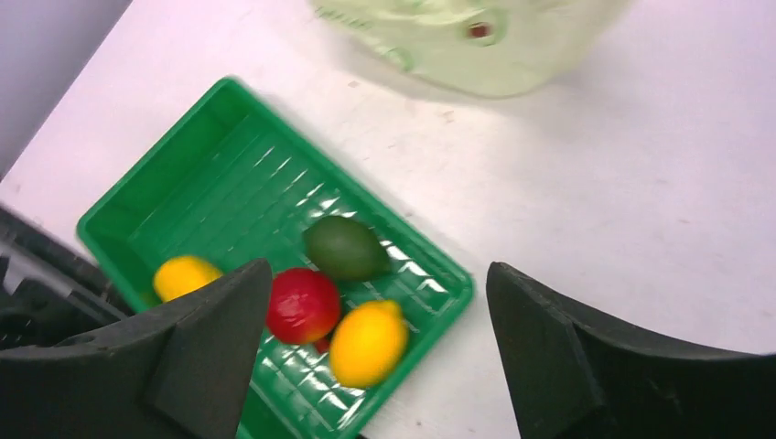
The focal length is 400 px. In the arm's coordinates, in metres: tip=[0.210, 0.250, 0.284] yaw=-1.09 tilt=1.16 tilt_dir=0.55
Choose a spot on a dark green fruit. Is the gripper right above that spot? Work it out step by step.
Dark green fruit: pixel (346, 251)
Going straight down, the gripper lands at: (424, 310)
Error right in the image ≈ -0.069 m
Error up in the image ≈ 0.053 m
Image right, in the arm's axes = (cos(yaw), sin(yaw)) = (cos(-1.09), sin(-1.09)) = (0.462, -0.887)
Image up, in the arm's axes = (-sin(yaw), cos(yaw)) = (0.887, 0.462)
Move = error right * image right + error up * image up = -0.069 * (0.462, -0.887) + 0.053 * (0.887, 0.462) = (0.015, 0.086) m
Goal = tip + move = (0.210, 0.250) + (0.015, 0.086) = (0.225, 0.336) m
Length of the move = sqrt(0.015^2 + 0.086^2) = 0.087 m
Lined up (within 0.02 m)? 0.087 >= 0.02, so no
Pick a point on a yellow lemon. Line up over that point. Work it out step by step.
Yellow lemon: pixel (370, 337)
Going straight down, the gripper lands at: (424, 310)
Error right in the image ≈ -0.045 m
Error up in the image ≈ -0.026 m
Image right, in the arm's axes = (cos(yaw), sin(yaw)) = (cos(-1.09), sin(-1.09)) = (0.462, -0.887)
Image up, in the arm's axes = (-sin(yaw), cos(yaw)) = (0.887, 0.462)
Move = error right * image right + error up * image up = -0.045 * (0.462, -0.887) + (-0.026) * (0.887, 0.462) = (-0.044, 0.028) m
Goal = tip + move = (0.210, 0.250) + (-0.044, 0.028) = (0.166, 0.278) m
Length of the move = sqrt((-0.044)^2 + 0.028^2) = 0.052 m
Lined up before the move (within 0.02 m)? 0.052 >= 0.02, so no
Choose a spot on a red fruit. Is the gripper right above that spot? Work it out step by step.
Red fruit: pixel (303, 315)
Going straight down, the gripper lands at: (424, 310)
Error right in the image ≈ -0.107 m
Error up in the image ≈ -0.006 m
Image right, in the arm's axes = (cos(yaw), sin(yaw)) = (cos(-1.09), sin(-1.09)) = (0.462, -0.887)
Image up, in the arm's axes = (-sin(yaw), cos(yaw)) = (0.887, 0.462)
Move = error right * image right + error up * image up = -0.107 * (0.462, -0.887) + (-0.006) * (0.887, 0.462) = (-0.055, 0.092) m
Goal = tip + move = (0.210, 0.250) + (-0.055, 0.092) = (0.155, 0.342) m
Length of the move = sqrt((-0.055)^2 + 0.092^2) = 0.107 m
Lined up (within 0.02 m)? 0.107 >= 0.02, so no
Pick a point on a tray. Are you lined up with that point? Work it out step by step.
Tray: pixel (219, 198)
Going straight down, the gripper lands at: (424, 310)
Error right in the image ≈ -0.246 m
Error up in the image ≈ 0.136 m
Image right, in the arm's axes = (cos(yaw), sin(yaw)) = (cos(-1.09), sin(-1.09)) = (0.462, -0.887)
Image up, in the arm's axes = (-sin(yaw), cos(yaw)) = (0.887, 0.462)
Move = error right * image right + error up * image up = -0.246 * (0.462, -0.887) + 0.136 * (0.887, 0.462) = (0.007, 0.281) m
Goal = tip + move = (0.210, 0.250) + (0.007, 0.281) = (0.217, 0.531) m
Length of the move = sqrt(0.007^2 + 0.281^2) = 0.281 m
Lined up (within 0.02 m)? 0.281 >= 0.02, so no
